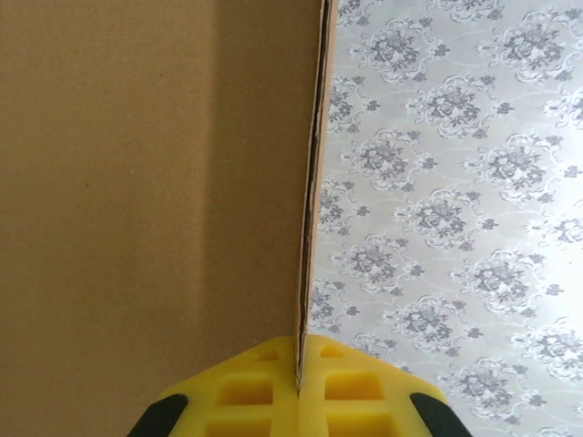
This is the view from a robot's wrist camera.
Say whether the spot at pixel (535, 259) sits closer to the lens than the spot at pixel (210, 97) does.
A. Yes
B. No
B
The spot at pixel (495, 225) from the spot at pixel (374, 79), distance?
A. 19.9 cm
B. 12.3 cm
A
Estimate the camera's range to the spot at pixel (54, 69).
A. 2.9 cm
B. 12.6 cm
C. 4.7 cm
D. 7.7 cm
B
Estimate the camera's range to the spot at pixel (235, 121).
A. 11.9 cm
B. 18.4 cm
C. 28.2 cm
A
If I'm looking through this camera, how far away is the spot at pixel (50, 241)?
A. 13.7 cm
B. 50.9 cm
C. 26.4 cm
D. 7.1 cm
A
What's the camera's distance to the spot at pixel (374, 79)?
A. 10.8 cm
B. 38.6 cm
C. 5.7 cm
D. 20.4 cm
B
